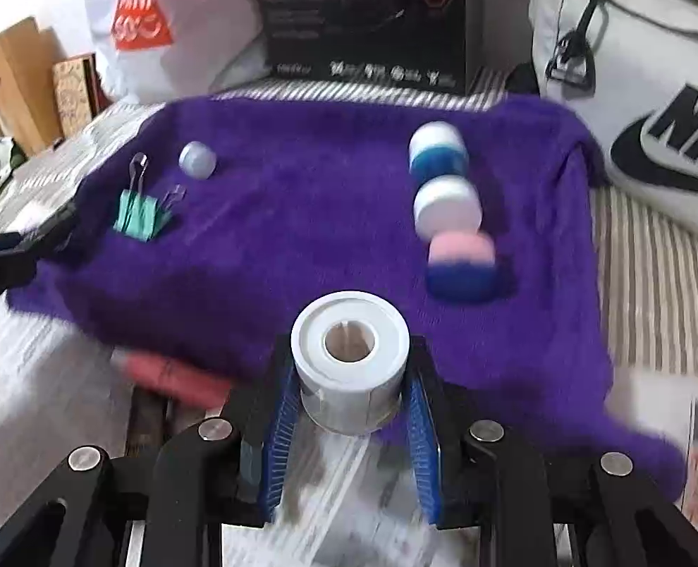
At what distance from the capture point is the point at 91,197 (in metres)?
0.277

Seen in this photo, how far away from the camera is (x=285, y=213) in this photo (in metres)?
0.271

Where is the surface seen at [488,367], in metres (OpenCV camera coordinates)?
(0.062, 0.038, 0.185)

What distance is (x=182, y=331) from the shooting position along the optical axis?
178mm

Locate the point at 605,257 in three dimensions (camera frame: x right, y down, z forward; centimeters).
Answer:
(14.9, -1.2, 22.1)

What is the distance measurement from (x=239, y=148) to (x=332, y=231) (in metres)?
0.132

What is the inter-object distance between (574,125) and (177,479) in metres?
0.272

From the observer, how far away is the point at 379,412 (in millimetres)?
108

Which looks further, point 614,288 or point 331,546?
point 614,288

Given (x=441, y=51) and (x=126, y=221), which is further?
(x=441, y=51)

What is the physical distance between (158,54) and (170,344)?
0.332 m

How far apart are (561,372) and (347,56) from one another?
1.137ft

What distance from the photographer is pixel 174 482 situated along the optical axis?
0.217ft

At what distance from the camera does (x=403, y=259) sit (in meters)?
0.234

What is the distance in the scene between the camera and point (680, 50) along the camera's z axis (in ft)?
0.543

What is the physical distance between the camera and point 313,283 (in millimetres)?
230

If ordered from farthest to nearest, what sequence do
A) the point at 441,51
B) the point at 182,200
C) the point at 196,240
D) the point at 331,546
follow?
the point at 441,51
the point at 182,200
the point at 196,240
the point at 331,546
